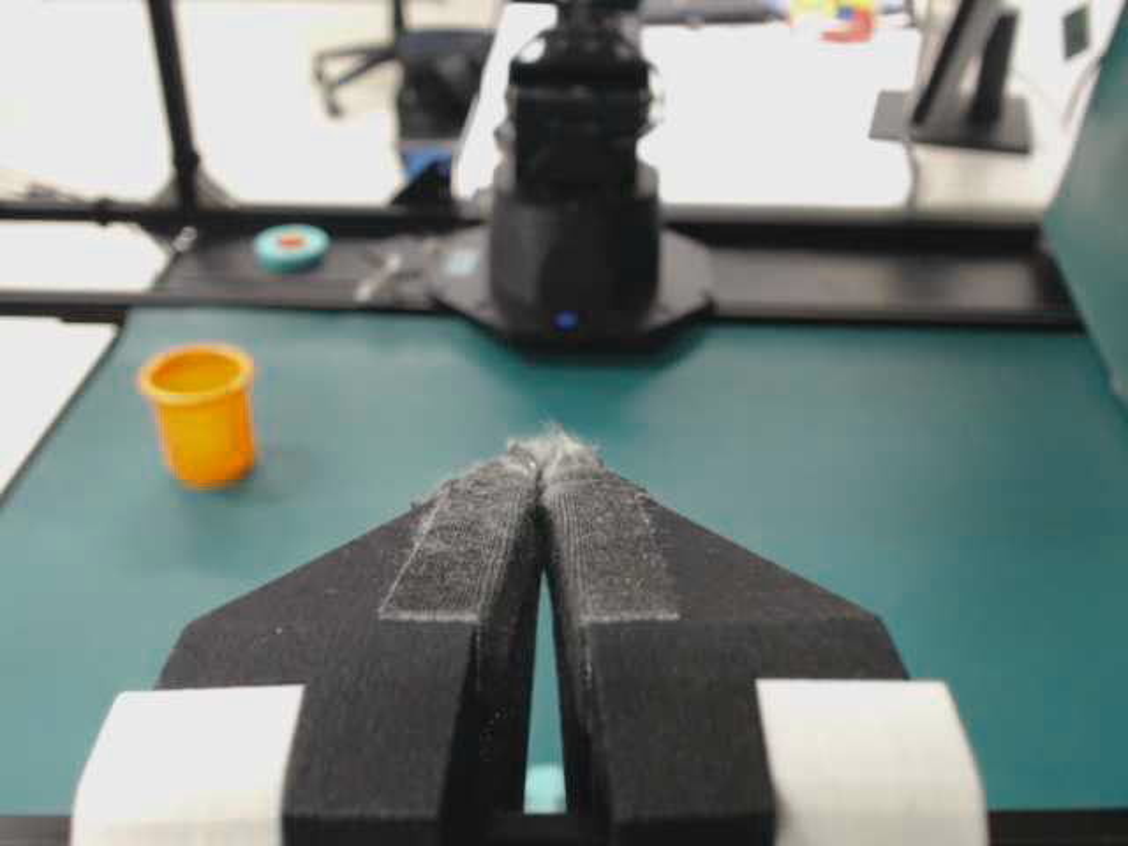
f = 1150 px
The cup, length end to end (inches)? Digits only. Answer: 3
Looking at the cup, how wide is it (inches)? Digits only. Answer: 2
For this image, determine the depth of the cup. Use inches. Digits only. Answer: 24
